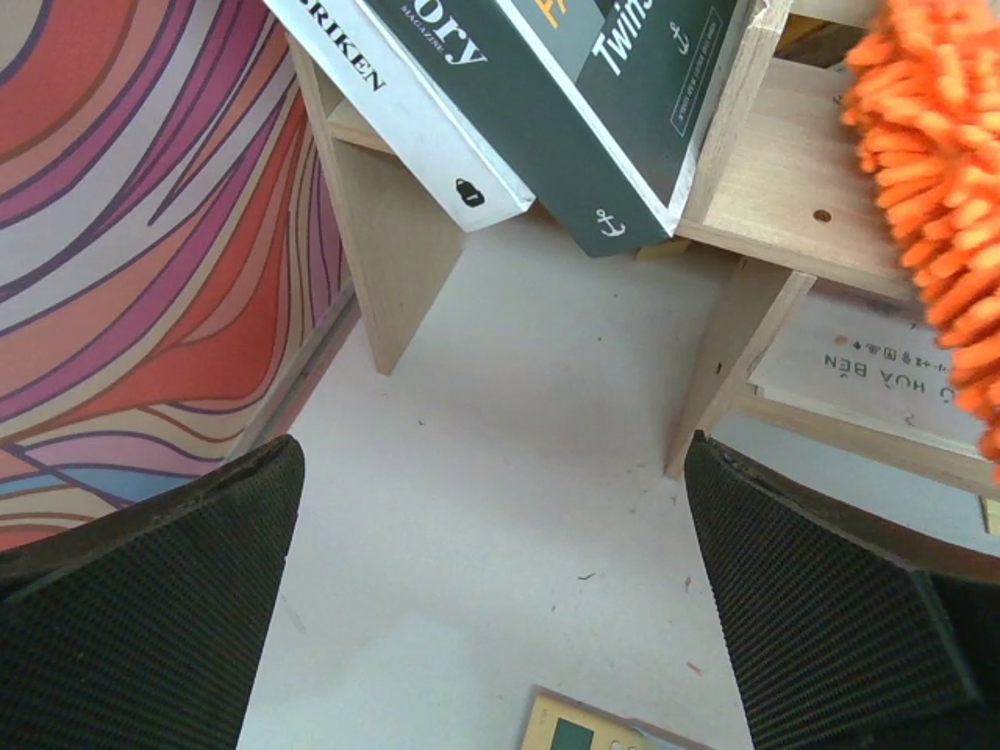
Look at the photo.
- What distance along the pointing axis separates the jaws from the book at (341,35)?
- 13.3 cm
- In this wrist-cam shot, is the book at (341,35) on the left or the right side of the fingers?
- left
